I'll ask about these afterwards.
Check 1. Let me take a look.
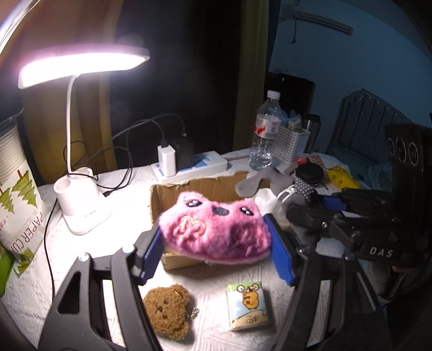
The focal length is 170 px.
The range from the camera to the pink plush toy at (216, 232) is 9 centimeters.
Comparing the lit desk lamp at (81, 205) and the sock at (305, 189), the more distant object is the lit desk lamp.
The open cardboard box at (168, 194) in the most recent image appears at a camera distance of 27 centimeters.
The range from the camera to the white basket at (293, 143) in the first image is 48 centimeters.
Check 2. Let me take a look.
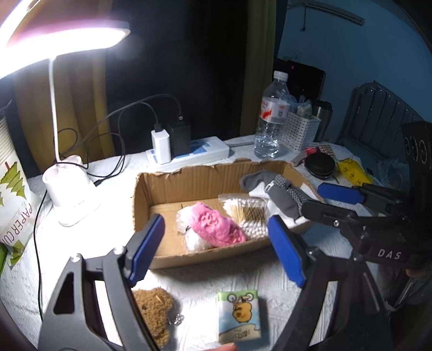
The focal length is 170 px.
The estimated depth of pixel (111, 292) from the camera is 4 centimeters.
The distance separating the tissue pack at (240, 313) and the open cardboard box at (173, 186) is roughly 20 centimeters.
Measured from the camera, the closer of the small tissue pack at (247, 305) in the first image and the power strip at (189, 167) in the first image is the small tissue pack.
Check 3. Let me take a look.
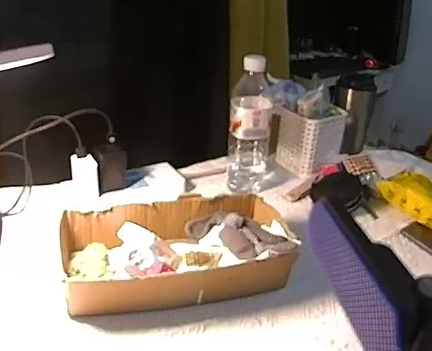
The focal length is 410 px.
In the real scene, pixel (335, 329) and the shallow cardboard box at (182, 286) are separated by 18 centimeters, point to point.
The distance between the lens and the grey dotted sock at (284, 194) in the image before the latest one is 23 centimeters.
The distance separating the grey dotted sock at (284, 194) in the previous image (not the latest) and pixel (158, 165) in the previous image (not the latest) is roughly 24 centimeters.
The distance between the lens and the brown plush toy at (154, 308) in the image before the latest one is 12 centimeters.
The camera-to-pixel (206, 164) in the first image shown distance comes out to 42 centimeters.
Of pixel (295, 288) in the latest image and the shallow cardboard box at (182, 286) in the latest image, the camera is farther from pixel (295, 288) in the latest image.
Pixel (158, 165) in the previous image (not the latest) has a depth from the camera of 32 centimeters.
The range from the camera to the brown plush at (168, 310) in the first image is 13 centimeters.
